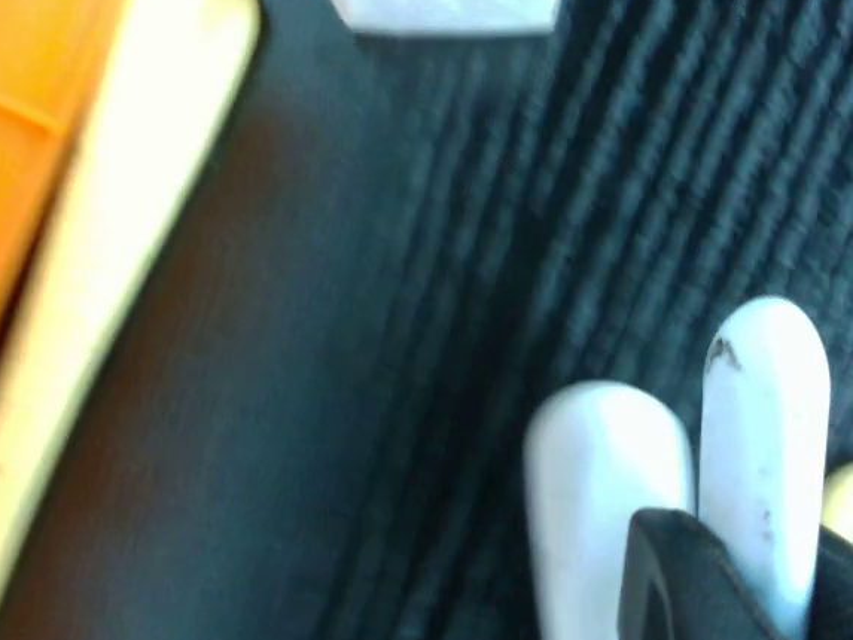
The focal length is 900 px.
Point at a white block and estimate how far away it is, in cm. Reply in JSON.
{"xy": [384, 9], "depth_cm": 14.6}
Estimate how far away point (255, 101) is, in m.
0.157
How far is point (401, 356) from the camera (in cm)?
15.2
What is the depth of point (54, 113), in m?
0.160
